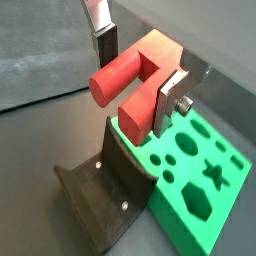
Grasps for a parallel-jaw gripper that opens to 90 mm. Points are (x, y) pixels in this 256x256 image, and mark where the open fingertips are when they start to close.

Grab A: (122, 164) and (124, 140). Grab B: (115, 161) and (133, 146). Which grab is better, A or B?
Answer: B

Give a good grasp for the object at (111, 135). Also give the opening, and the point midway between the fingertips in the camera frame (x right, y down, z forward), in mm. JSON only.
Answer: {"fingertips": [[120, 161], [133, 151]], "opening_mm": 30, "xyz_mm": [3, 36, 268]}

